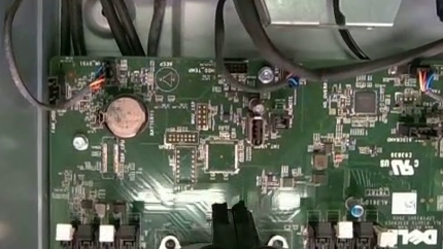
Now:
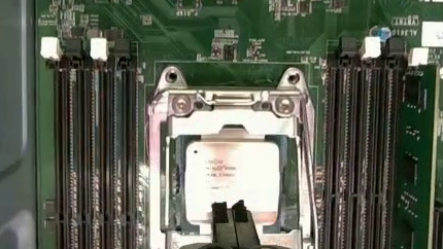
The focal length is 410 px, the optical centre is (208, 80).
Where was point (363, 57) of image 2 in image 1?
[338, 236]
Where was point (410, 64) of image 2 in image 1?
[379, 244]
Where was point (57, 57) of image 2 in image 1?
[69, 238]
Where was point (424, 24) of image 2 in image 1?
[394, 194]
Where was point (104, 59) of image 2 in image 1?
[111, 241]
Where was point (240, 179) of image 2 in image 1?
out of view
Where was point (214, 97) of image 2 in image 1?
out of view
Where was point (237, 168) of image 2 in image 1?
out of view
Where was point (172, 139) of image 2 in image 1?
out of view
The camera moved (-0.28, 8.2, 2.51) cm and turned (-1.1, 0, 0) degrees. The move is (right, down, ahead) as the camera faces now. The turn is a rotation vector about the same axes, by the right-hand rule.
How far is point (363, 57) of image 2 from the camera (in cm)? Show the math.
In image 1: (338, 236)
Lens distortion: small
Corrected for the turn = (338, 236) rotated by (1.1, 0, 0) degrees = (337, 227)
Shift in y = 227 - 57 = 170 px
Pixels from centre = 227 - 80 = 147 px
Depth = (focal length * move down - pixels from centre * move ahead) / shift = (410 * 8.2 - 147 * 2.51) / 170 = (3362 - 368.97) / 170 = 2993.03 / 170 = 17.6 cm
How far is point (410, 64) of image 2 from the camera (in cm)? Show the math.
In image 1: (379, 244)
Lens distortion: small
Corrected for the turn = (379, 244) rotated by (1.1, 0, 0) degrees = (378, 235)
Shift in y = 235 - 64 = 171 px
Pixels from centre = 235 - 80 = 155 px
Depth = (focal length * move down - pixels from centre * move ahead) / shift = (410 * 8.2 - 155 * 2.51) / 171 = (3362 - 389.05) / 171 = 2972.95 / 171 = 17.4 cm
